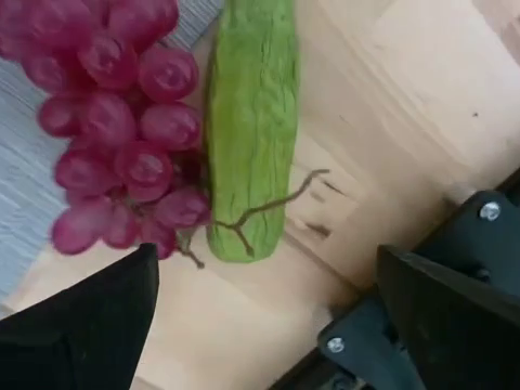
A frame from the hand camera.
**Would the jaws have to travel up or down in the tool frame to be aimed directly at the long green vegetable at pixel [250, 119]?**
Up.

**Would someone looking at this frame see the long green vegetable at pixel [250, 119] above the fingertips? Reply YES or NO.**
YES.

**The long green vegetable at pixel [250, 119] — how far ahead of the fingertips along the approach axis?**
41 mm.

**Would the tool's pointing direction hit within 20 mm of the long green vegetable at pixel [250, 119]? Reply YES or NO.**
NO.

